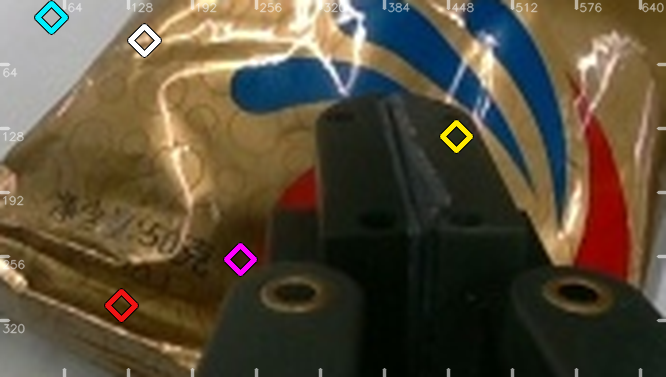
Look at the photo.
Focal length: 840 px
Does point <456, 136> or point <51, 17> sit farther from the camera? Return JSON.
{"estimate": "point <51, 17>"}
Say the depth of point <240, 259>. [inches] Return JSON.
{"estimate_in": 3.7}
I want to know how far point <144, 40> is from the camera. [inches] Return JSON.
{"estimate_in": 4.0}
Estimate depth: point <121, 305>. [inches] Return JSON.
{"estimate_in": 3.7}
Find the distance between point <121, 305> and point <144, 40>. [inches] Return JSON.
{"estimate_in": 1.3}
